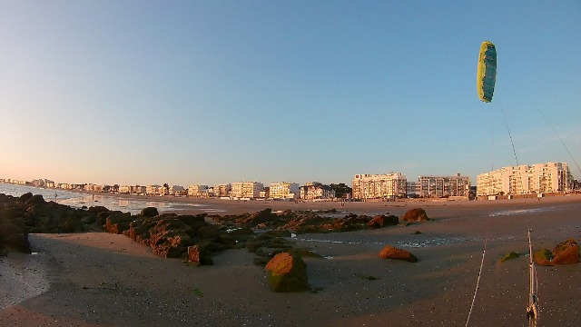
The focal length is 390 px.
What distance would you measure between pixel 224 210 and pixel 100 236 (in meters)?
37.6

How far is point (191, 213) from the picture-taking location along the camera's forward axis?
51.8 m

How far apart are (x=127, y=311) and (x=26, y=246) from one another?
29.9 feet

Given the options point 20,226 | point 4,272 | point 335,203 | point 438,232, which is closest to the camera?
point 4,272

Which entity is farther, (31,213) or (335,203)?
(335,203)

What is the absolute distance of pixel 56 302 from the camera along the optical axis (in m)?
8.65

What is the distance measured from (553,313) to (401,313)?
8.66 ft

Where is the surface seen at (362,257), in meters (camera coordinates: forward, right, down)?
(13.09, 2.39, 3.12)

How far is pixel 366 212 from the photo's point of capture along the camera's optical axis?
47.7 metres

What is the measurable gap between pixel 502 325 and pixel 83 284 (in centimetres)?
986

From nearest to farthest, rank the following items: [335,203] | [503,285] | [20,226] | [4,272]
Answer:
[503,285] < [4,272] < [20,226] < [335,203]

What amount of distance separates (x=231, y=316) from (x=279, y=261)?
3011mm

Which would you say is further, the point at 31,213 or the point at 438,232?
the point at 31,213

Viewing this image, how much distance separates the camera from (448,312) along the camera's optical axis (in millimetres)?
7707

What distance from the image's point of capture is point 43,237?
62.1 feet

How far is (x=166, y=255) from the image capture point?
1413 centimetres

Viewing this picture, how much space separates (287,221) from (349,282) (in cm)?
1947

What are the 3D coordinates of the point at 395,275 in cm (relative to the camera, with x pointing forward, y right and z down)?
(1077, 286, 306)

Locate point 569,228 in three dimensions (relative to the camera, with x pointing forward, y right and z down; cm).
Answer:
(1889, 1335, 311)

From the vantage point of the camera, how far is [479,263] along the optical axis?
11289mm

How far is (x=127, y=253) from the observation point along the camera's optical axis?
1517 cm

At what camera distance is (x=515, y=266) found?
10.2m

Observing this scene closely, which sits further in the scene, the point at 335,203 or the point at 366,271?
the point at 335,203
